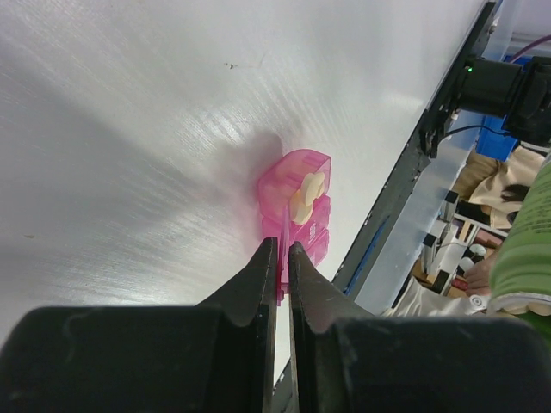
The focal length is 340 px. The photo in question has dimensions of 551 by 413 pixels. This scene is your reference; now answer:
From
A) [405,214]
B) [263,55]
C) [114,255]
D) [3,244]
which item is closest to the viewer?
[3,244]

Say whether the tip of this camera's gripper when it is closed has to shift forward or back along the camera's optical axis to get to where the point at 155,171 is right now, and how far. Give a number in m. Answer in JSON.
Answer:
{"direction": "back", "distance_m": 0.030}

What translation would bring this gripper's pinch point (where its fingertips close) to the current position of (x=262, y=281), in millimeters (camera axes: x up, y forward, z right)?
(-2, -53, -6)

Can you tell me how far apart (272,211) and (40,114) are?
0.10m

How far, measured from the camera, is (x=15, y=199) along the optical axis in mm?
87

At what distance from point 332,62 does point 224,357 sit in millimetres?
182

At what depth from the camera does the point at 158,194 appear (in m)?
0.12

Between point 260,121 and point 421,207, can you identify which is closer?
point 260,121

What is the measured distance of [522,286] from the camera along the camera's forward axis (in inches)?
4.44

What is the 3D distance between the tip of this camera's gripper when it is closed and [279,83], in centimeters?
7.6

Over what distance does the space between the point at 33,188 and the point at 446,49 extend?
398 mm

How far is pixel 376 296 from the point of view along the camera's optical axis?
1.944 feet

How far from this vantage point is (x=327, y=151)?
0.736 feet

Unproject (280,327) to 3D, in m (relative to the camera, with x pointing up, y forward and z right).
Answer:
(-0.041, 0.114, 0.000)

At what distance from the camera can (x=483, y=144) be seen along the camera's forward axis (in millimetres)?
915

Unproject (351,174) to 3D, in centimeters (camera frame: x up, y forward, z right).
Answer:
(2.7, 27.6, 5.9)

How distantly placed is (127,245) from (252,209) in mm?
72

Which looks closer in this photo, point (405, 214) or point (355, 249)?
point (355, 249)

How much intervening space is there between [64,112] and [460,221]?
1.15 metres

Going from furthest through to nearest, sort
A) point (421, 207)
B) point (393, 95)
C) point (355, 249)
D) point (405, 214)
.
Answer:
point (421, 207) > point (405, 214) > point (355, 249) > point (393, 95)

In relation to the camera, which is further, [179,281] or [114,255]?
[179,281]

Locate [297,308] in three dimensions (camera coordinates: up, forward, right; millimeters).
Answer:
(-24, 78, 4)

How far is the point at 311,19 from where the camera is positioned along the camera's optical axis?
0.509 ft

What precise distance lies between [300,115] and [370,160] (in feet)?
0.46

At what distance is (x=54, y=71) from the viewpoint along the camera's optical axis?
8.3cm

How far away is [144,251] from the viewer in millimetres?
130

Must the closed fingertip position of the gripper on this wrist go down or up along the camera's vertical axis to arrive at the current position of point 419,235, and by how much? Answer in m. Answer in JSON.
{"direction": "down", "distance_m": 0.042}
